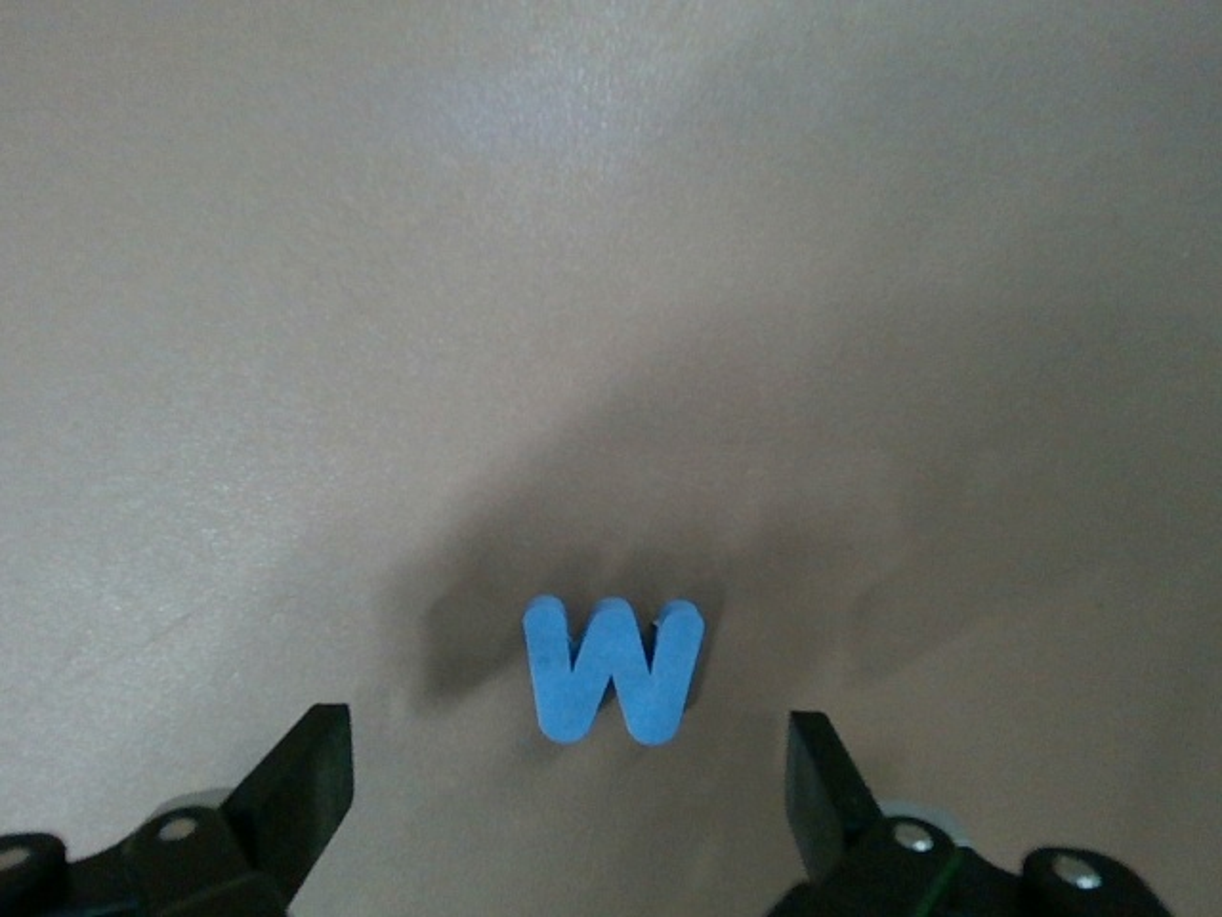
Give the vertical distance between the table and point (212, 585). It's 0.000 meters up.
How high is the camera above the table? The camera is at 0.156 meters.
